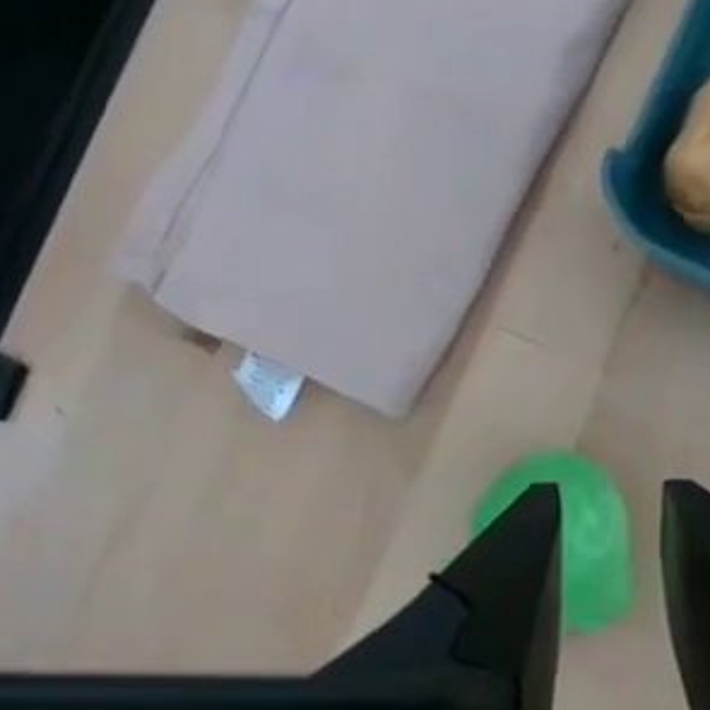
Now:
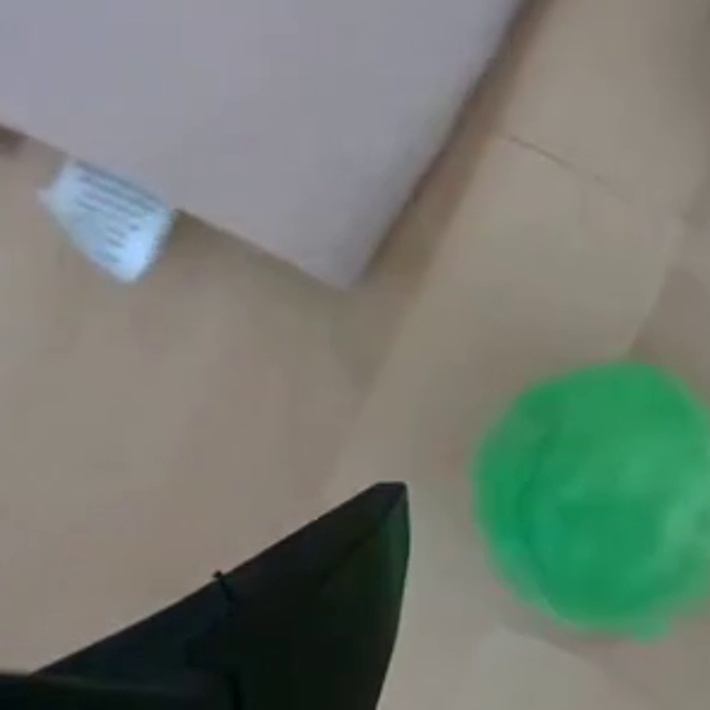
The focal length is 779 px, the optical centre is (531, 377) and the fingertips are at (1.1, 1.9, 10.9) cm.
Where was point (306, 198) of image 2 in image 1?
[376, 368]
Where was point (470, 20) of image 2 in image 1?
[469, 263]
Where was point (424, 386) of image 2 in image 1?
[447, 474]
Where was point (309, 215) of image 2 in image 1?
[377, 376]
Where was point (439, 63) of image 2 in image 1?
[450, 291]
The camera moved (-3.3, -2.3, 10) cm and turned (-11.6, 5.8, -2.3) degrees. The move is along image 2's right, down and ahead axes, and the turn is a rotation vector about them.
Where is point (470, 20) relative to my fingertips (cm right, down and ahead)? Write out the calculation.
In image 1: (469, 263)
Lens distortion: small
Without the rotation = (469, 263) rotated by (11.6, -5.8, 2.3) degrees = (391, 87)
Shift in x = 391 - 470 = -79 px
Pixels from centre = 391 - 531 = -140 px
Depth = (focal length * move right - pixels from centre * move ahead) / shift = (779 * (-3.3) - (-140) * 10) / (-79) = (-2570.7 - (-1400)) / (-79) = -1170.7 / (-79) = 14.8 cm
Right of the camera = (x - centre x) * depth / focal length = (470 - 531) * 14.8 / 779 = -1.2 cm
Down from the camera = (y - centre y) * depth / focal length = (20 - 377) * 14.8 / 779 = -6.8 cm
Offset = (right, down, depth) - fingertips = (-1.2, -6.8, 14.8) - (1.1, 1.9, 10.9) = (-2.3, -8.7, 3.9) cm
Is that point where the fingertips would close? no
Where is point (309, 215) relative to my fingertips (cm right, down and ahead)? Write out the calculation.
In image 1: (377, 376)
Lens distortion: small, but the parallax is too slight for a reliable depth
Estimated depth ~ 14.5 cm
Right of the camera = (x - centre x) * depth / focal length = (309 - 531) * 14.5 / 779 = -4.1 cm
Down from the camera = (y - centre y) * depth / focal length = (215 - 377) * 14.5 / 779 = -3.0 cm
Offset = (right, down, depth) - fingertips = (-4.1, -3.0, 14.5) - (1.1, 1.9, 10.9) = (-5.2, -4.9, 3.6) cm
Is that point where the fingertips would close? no
